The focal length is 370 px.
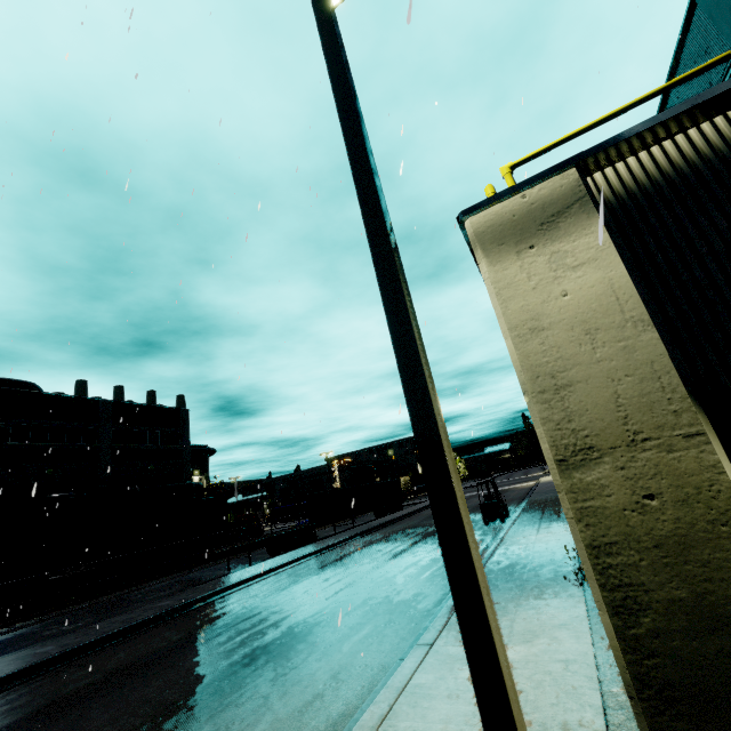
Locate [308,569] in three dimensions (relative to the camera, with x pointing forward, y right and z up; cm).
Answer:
(1788, -277, -997)

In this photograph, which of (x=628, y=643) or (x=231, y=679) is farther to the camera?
(x=231, y=679)

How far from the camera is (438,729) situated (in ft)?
13.9

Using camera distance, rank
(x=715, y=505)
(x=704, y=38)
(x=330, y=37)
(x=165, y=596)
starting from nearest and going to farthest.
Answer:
(x=715, y=505)
(x=330, y=37)
(x=704, y=38)
(x=165, y=596)

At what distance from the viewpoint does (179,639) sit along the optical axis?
1080cm

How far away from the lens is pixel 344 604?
10836 mm

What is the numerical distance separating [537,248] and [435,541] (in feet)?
59.6

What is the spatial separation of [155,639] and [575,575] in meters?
12.2

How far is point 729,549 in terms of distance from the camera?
2152 mm

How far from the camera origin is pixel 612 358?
262 cm

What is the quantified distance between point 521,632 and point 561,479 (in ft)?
17.5

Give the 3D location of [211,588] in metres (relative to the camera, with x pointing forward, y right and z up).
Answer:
(16.44, -6.91, -10.04)

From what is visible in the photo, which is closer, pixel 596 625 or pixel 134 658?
pixel 596 625

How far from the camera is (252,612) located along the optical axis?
1205 centimetres

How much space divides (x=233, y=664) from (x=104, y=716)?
2.34m

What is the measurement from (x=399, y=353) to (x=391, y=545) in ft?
66.0

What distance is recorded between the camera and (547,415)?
8.96ft

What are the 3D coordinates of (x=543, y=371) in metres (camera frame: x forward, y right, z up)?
(2.81, 1.36, -0.05)

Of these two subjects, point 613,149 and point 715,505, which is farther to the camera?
point 613,149

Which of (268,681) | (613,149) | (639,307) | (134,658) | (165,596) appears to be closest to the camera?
(639,307)

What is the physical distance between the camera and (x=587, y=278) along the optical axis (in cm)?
280

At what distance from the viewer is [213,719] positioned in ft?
19.7

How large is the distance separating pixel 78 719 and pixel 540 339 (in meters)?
10.6
